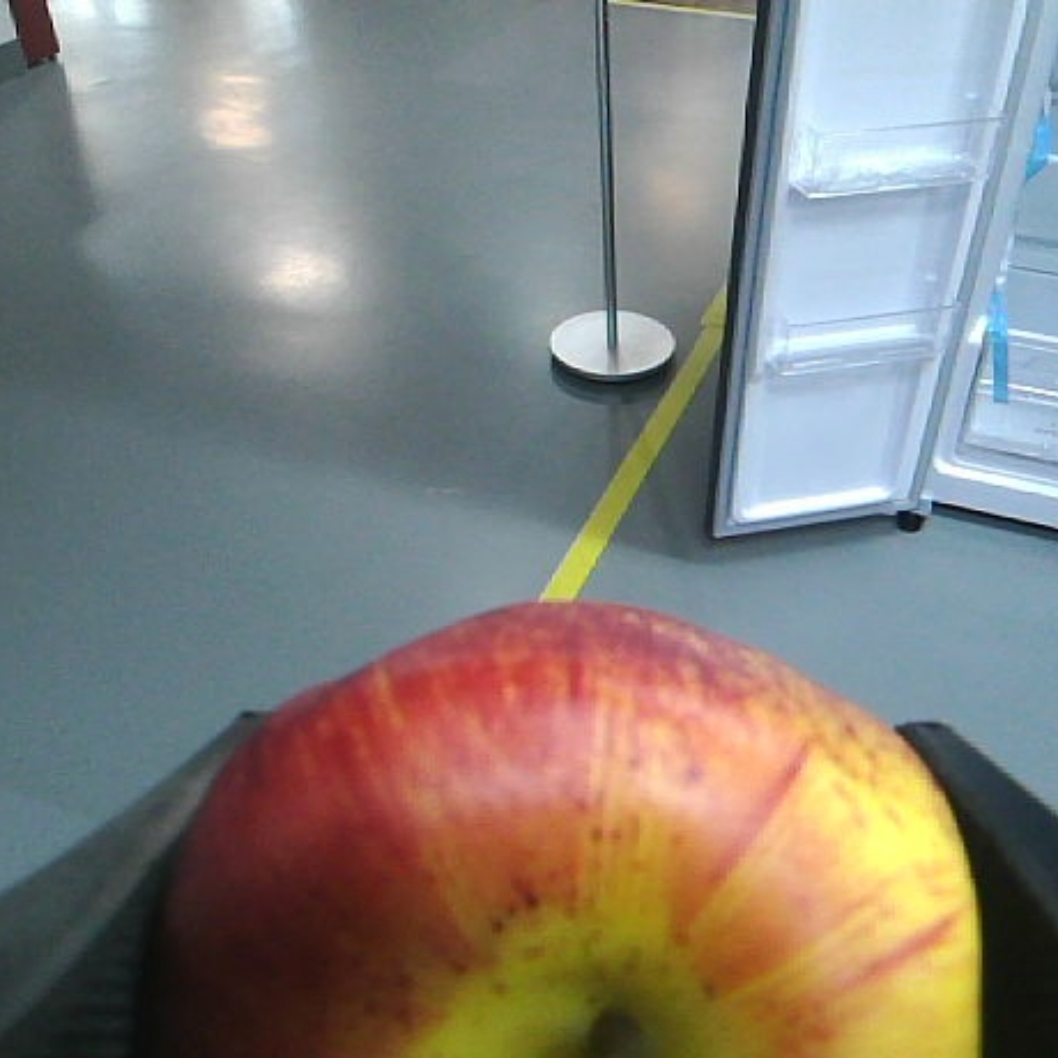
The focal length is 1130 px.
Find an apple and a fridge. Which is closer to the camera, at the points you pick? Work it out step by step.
Apple: pixel (573, 852), depth ≈ 8.4 cm
Fridge: pixel (1003, 212), depth ≈ 166.6 cm
Depths: 8.4 < 166.6
Closer to the camera: apple
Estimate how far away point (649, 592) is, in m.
1.858
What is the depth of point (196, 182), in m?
3.194
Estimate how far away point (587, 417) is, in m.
2.282
